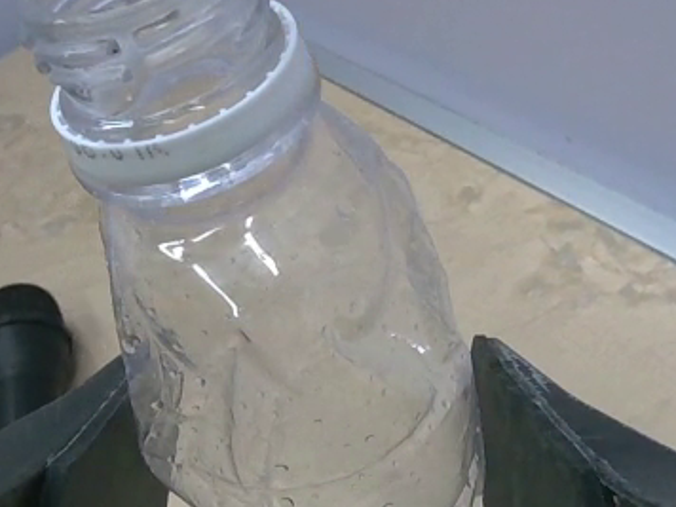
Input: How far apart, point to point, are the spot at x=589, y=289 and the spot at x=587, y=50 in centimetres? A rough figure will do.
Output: 12 cm
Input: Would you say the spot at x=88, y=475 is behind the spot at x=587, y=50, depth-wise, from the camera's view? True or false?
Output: false
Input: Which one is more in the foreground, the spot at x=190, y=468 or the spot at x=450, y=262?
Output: the spot at x=190, y=468
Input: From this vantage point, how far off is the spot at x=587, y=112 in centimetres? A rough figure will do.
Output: 39 cm
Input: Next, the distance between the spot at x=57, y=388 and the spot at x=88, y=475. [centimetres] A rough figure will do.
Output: 30 cm
